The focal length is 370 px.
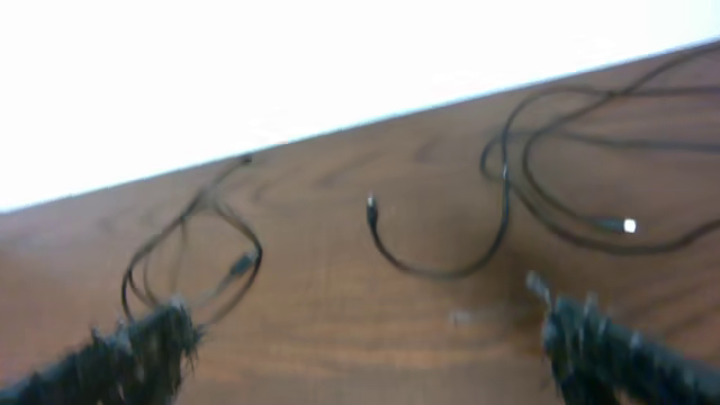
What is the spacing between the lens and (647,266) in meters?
0.308

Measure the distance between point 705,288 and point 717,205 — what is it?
0.087m

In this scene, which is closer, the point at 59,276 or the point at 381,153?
the point at 381,153

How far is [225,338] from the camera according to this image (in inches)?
15.51

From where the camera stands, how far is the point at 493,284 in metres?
0.341

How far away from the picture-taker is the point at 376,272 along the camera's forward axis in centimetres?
38.7

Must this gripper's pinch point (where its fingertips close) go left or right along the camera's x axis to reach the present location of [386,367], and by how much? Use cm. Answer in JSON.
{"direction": "right", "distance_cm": 2.7}

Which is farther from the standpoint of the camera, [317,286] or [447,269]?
[317,286]

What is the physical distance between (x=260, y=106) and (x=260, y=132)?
1.93 inches

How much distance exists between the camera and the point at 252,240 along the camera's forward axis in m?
0.472

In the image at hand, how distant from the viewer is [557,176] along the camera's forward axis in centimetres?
39.1

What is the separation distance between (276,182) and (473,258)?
0.974ft

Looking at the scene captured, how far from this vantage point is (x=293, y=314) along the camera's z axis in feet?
1.267

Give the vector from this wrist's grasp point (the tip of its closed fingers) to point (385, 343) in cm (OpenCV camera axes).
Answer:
(2.7, 9.7, 24.3)

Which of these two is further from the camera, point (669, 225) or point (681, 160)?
point (681, 160)

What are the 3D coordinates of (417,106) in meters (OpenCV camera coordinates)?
(0.087, -0.135, 0.522)

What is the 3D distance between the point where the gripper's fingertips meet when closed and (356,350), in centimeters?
26.9

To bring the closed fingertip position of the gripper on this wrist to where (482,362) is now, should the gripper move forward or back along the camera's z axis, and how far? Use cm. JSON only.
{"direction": "forward", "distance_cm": 20.8}

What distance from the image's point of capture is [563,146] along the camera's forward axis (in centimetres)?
41.2

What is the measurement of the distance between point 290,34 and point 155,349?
0.440 metres

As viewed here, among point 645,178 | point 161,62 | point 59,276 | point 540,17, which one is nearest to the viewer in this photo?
point 645,178

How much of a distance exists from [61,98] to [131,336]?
63.0cm

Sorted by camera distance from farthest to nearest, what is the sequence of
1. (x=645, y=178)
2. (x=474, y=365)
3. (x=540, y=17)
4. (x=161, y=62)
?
1. (x=161, y=62)
2. (x=540, y=17)
3. (x=645, y=178)
4. (x=474, y=365)

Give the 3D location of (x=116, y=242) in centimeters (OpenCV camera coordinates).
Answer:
(-37.1, 6.4, 56.0)

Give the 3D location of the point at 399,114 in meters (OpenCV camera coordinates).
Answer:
(0.063, -0.127, 0.534)

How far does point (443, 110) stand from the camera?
513 mm

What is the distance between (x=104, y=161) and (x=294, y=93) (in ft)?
1.248
